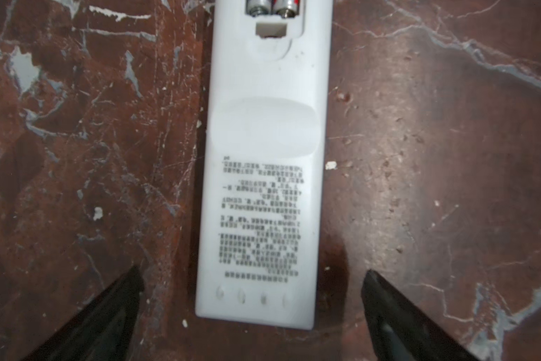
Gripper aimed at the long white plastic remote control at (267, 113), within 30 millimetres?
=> No
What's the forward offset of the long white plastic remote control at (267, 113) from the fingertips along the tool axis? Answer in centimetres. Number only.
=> 2.6
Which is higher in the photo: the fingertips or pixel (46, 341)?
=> The fingertips
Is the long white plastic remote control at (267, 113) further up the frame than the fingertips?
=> Yes
